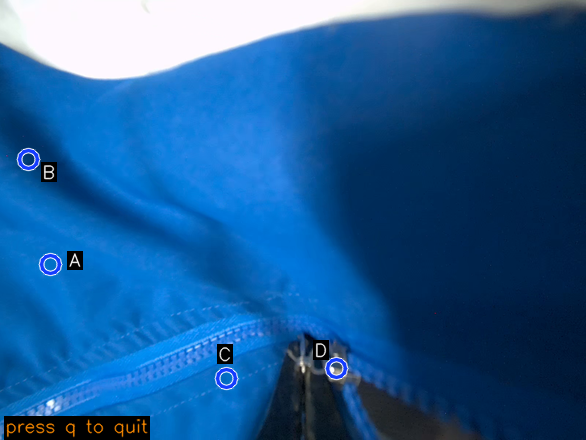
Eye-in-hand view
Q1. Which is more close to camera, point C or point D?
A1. Point D.

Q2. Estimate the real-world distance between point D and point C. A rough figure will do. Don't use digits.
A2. Six centimetres.

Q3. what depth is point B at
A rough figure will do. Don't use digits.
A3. Eleven centimetres.

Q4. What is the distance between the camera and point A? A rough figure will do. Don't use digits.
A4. Eleven centimetres.

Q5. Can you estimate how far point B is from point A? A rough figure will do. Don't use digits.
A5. Four centimetres.

